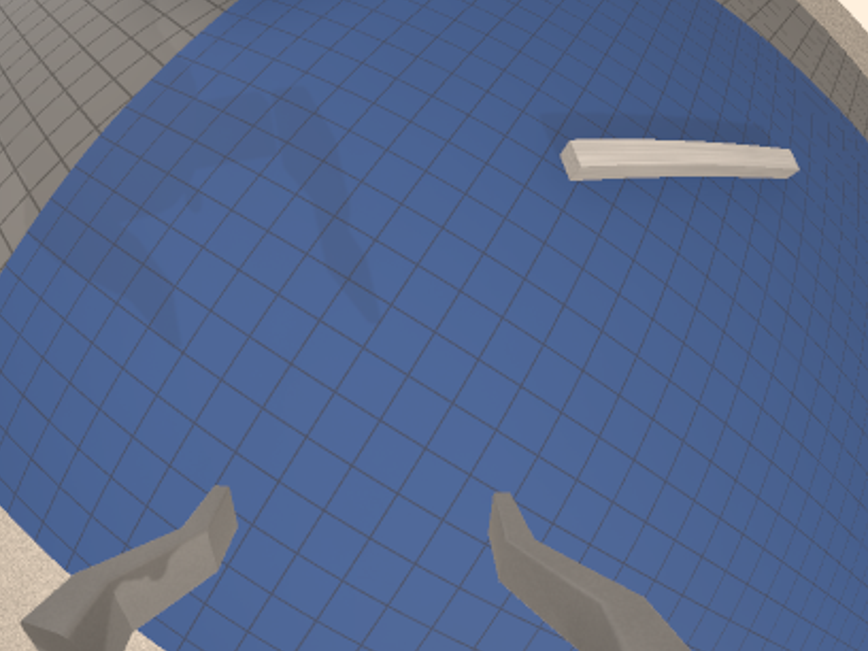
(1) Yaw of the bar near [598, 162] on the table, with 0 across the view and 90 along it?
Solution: 13°
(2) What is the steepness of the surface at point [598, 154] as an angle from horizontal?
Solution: 2°
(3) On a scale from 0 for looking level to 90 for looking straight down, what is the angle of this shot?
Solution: 74°
